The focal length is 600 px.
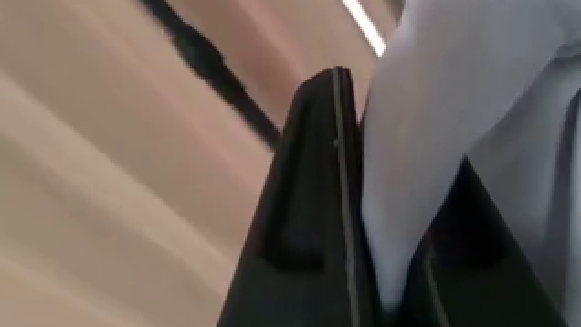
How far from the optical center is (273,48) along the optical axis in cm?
85.5

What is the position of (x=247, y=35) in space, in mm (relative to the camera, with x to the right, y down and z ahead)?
(-60, -178, 820)

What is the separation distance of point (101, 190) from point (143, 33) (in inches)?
10.72

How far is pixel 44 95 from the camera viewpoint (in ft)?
2.45

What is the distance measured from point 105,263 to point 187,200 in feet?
0.69

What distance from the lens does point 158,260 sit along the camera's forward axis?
1091 millimetres

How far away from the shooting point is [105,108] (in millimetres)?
810

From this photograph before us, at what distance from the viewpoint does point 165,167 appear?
90.5cm

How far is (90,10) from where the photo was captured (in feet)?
2.45

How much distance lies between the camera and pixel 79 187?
93.5 centimetres

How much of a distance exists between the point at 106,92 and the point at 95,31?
8.3 cm

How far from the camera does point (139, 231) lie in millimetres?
1034

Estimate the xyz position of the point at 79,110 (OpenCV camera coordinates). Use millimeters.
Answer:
(-275, -71, 786)

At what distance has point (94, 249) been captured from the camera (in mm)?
1014

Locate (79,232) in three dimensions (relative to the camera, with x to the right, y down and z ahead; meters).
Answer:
(-0.339, 0.109, 0.984)
